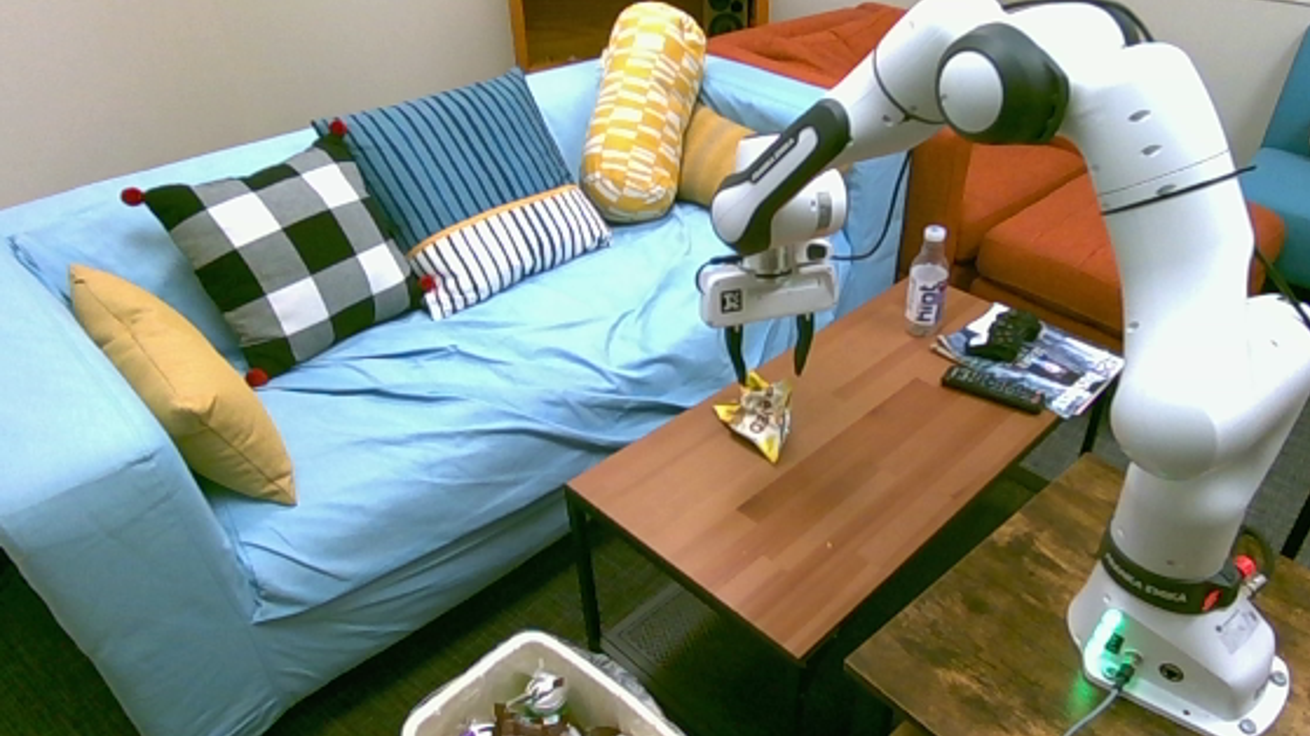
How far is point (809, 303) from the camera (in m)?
1.32
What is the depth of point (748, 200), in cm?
108.6
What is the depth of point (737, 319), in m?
1.29
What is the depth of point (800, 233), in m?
1.15
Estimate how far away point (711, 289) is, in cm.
125.9
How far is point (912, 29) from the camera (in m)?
0.90
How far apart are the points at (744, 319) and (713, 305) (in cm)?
5.1
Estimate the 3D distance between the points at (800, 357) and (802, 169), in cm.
39.4
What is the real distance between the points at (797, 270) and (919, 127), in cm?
36.3
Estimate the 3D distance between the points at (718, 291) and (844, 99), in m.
0.36
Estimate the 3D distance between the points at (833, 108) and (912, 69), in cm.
10.4
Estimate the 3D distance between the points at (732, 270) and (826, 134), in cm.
33.1
